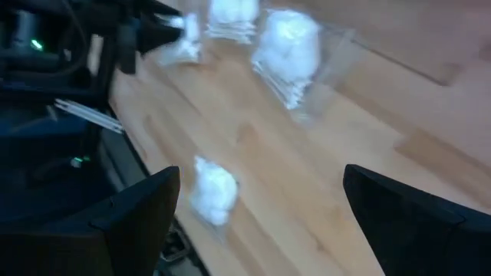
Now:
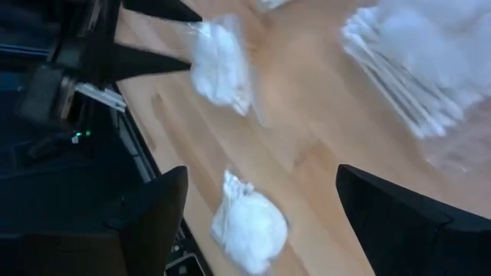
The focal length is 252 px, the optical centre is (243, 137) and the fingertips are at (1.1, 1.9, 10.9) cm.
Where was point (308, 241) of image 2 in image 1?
[251, 192]
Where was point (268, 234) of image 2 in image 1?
[224, 190]
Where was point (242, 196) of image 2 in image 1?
[206, 169]
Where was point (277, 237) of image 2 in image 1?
[230, 191]
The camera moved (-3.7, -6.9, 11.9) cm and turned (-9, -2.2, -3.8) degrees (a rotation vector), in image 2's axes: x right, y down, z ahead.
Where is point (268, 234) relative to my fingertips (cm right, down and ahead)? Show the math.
In image 1: (224, 190)
Lens distortion: small
Without the rotation = (224, 190) rotated by (9, 2.2, 3.8) degrees = (232, 149)
Disparity in y = 149 - 234 = -85 px
Pixels from centre = 149 - 137 = 12 px
Depth = (focal length * move down - pixels from centre * move ahead) / disparity = (252 * (-6.9) - 12 * 11.9) / (-85) = (-1738.8 - 142.8) / (-85) = -1881.6 / (-85) = 22.1 cm
Right of the camera = (x - centre x) * depth / focal length = (268 - 243) * 22.1 / 252 = 2.2 cm
Down from the camera = (y - centre y) * depth / focal length = (234 - 137) * 22.1 / 252 = 8.5 cm
Offset = (right, down, depth) - fingertips = (2.2, 8.5, 22.1) - (1.1, 1.9, 10.9) = (1.1, 6.6, 11.2) cm
Between the fingers? no
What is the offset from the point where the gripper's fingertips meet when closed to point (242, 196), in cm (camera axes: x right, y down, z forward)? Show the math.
In image 1: (206, 169)
Lens distortion: small
Without the rotation = (206, 169) rotated by (9, 2.2, 3.8) degrees = (215, 127)
Disparity in y = 127 - 196 = -69 px
Pixels from centre = 127 - 137 = -10 px
Depth = (focal length * move down - pixels from centre * move ahead) / disparity = (252 * (-6.9) - (-10) * 11.9) / (-69) = (-1738.8 - (-119)) / (-69) = -1619.8 / (-69) = 23.5 cm
Right of the camera = (x - centre x) * depth / focal length = (242 - 243) * 23.5 / 252 = -0.1 cm
Down from the camera = (y - centre y) * depth / focal length = (196 - 137) * 23.5 / 252 = 5.5 cm
Offset = (right, down, depth) - fingertips = (-0.1, 5.5, 23.5) - (1.1, 1.9, 10.9) = (-1.2, 3.6, 12.6) cm
Between the fingers? no
